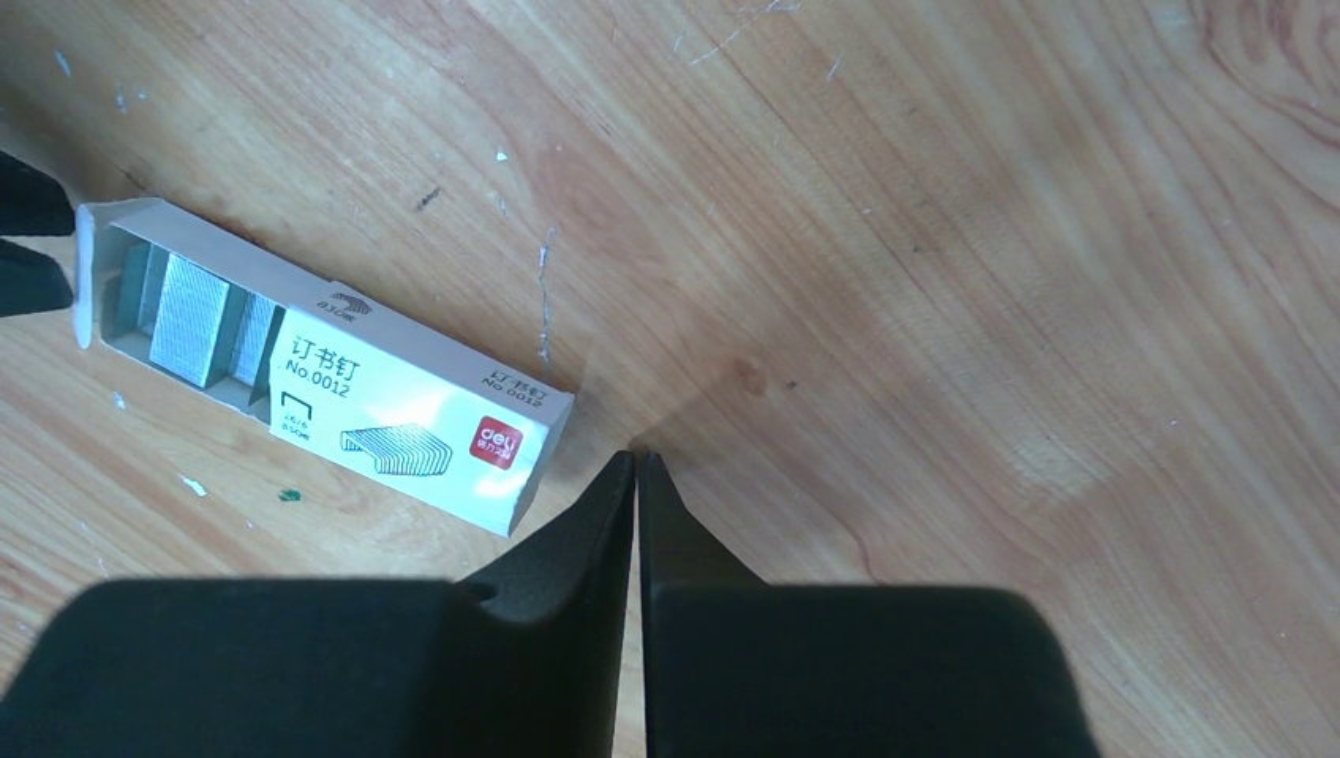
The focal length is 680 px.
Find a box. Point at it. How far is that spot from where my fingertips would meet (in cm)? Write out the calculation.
Where the fingertips would meet: at (636, 465), depth ≈ 14.9 cm
Box: at (272, 338), depth ≈ 13.5 cm
Ahead = object depth - fingertip depth = 13.5 - 14.9 = -1.4 cm
Right of the fingertips ≈ -7.2 cm
Down from the fingertips ≈ -2.7 cm
Distance = √(ahead² + right² + down²) = √((-1.4)² + (-7.2)² + (-2.7)²) = 7.8 cm
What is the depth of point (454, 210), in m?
0.129
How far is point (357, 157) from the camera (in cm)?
12.7
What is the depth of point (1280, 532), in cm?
14.2
